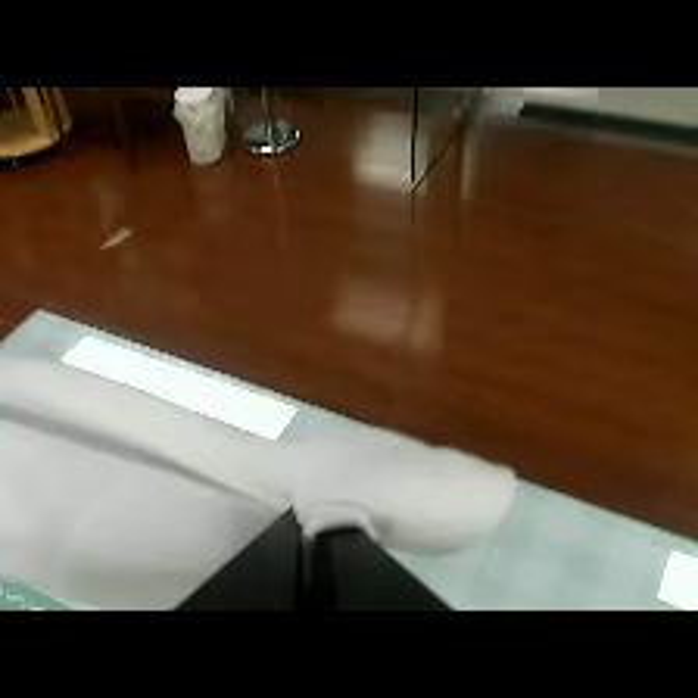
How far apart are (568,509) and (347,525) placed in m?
0.69

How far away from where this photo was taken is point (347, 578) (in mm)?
148

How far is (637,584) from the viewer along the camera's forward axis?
0.73 meters

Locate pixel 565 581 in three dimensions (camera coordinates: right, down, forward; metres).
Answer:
(0.272, 0.200, 0.740)

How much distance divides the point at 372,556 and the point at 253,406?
31.10 inches

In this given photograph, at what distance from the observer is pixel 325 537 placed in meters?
0.17

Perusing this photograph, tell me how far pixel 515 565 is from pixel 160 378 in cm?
52.6

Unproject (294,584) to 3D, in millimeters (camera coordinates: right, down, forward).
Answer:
(-2, 42, 152)

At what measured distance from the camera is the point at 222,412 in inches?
37.11

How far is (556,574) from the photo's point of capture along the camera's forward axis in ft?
2.45

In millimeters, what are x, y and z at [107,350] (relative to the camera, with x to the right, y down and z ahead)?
(-285, -54, 1040)

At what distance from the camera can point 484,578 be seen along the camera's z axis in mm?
750

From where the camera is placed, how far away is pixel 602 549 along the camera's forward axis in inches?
29.95

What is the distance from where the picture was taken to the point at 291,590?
0.461 ft

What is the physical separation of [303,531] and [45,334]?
0.99 meters

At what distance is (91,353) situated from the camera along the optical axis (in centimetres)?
103.9
